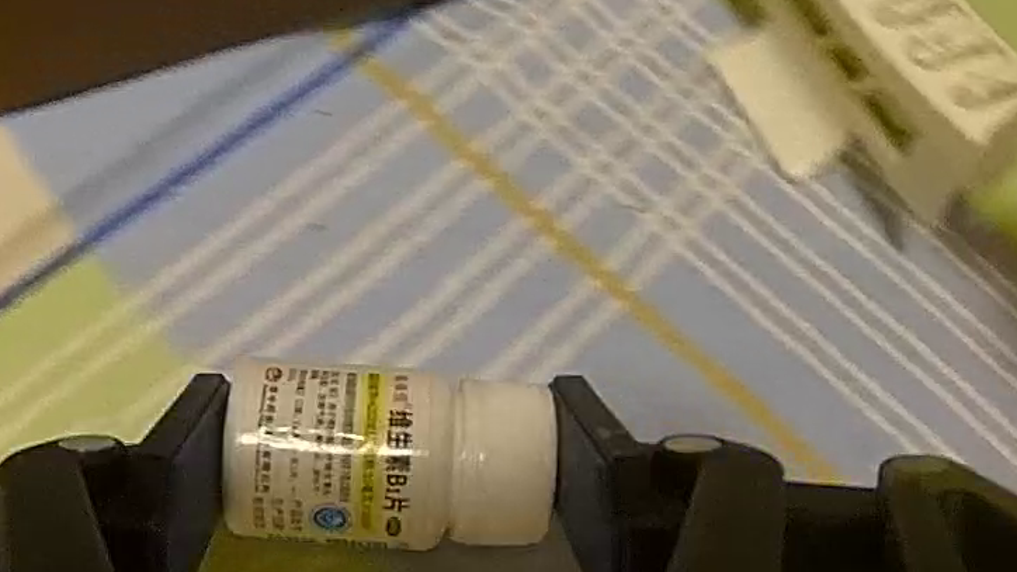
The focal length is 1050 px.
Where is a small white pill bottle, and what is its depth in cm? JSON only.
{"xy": [358, 467], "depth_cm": 13.1}
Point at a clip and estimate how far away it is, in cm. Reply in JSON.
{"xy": [864, 10], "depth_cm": 17.9}
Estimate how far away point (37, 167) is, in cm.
19.6
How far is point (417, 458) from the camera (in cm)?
13.1
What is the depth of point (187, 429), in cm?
12.1
